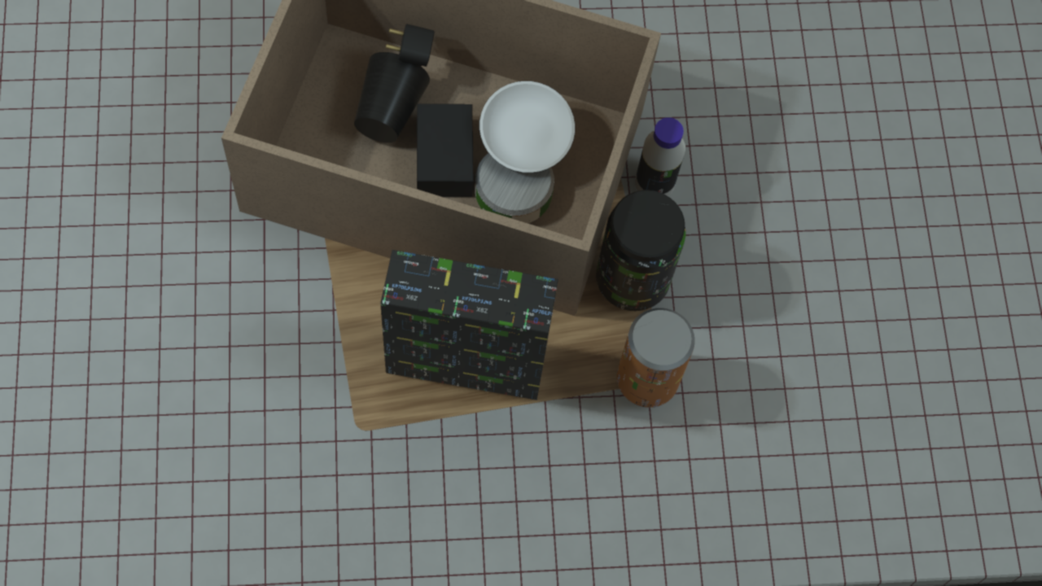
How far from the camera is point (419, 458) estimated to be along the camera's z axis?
5.646 feet

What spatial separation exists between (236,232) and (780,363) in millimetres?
598

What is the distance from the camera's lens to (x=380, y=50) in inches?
74.73

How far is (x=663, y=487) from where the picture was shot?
1.721 meters

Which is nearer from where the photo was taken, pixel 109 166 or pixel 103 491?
pixel 103 491

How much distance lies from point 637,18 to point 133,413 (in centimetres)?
72.0

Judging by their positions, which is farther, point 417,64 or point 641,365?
point 417,64

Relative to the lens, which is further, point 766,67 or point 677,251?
point 766,67

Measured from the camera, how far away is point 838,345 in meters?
1.791

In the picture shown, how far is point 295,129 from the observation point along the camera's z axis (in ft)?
6.085

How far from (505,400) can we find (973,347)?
1.657 feet

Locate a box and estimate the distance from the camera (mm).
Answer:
(444, 149), 1808 mm

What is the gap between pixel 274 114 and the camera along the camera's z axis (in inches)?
70.83

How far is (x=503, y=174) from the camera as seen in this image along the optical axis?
180.7 centimetres

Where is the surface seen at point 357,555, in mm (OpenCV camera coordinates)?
(-163, 262, 1679)

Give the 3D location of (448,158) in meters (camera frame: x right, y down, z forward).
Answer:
(-0.077, -0.145, 1.804)

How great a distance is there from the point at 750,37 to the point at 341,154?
0.489 m

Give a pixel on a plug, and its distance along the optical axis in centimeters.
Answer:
(414,45), 179.8 centimeters

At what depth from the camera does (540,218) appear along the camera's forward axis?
1.827 m
